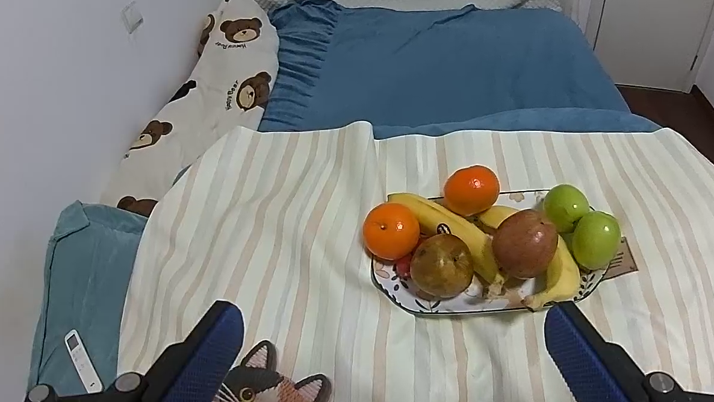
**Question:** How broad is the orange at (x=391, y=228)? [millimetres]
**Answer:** 65 millimetres

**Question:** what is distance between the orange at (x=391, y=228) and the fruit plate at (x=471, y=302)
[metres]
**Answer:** 0.122 metres

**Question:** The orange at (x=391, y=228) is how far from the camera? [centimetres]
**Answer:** 42.1 centimetres

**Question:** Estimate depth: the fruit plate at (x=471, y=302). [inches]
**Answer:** 15.2 inches

